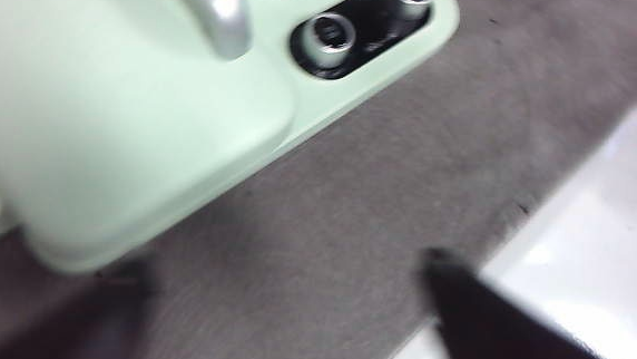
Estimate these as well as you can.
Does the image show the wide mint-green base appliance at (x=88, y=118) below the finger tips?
No.
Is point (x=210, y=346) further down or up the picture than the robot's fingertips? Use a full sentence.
In the picture, point (x=210, y=346) appears further down.
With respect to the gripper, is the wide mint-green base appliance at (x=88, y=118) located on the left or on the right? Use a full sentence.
To center on the wide mint-green base appliance at (x=88, y=118), the arm must translate left.
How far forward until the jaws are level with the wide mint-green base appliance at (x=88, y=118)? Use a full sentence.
The forward distance from the fingertips along the gripper's axis to the wide mint-green base appliance at (x=88, y=118) is 14.6 cm.
